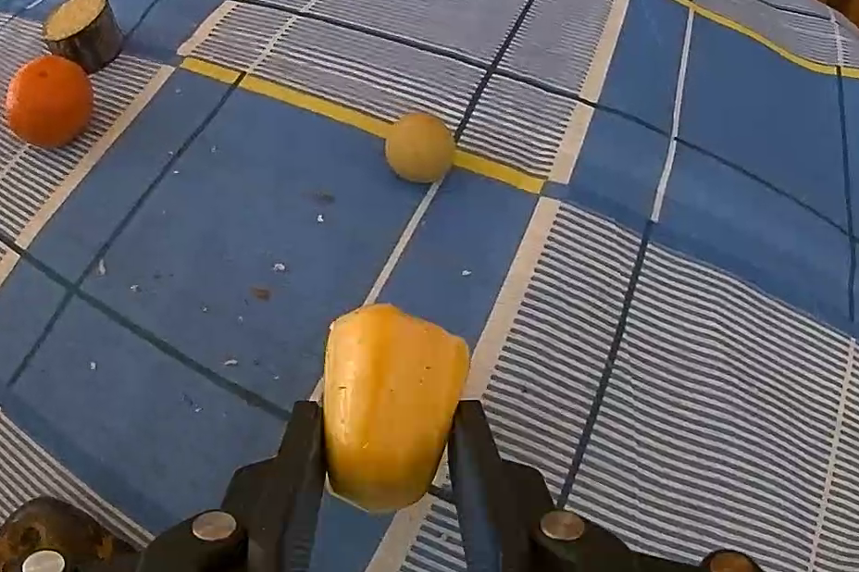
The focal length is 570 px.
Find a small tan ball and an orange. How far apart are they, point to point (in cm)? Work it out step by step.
Small tan ball: pixel (421, 147), depth ≈ 18.7 cm
Orange: pixel (51, 96), depth ≈ 19.0 cm
Gap across the image ≈ 14.7 cm
Depth gap = 19.0 − 18.7 = 0.3 cm
Distance = √(gap across the image² + depth gap²) = √(14.7² + 0.3²) = 14.7 cm
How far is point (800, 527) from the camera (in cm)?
13.2
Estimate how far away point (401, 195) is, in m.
0.195
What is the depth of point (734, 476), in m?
0.142
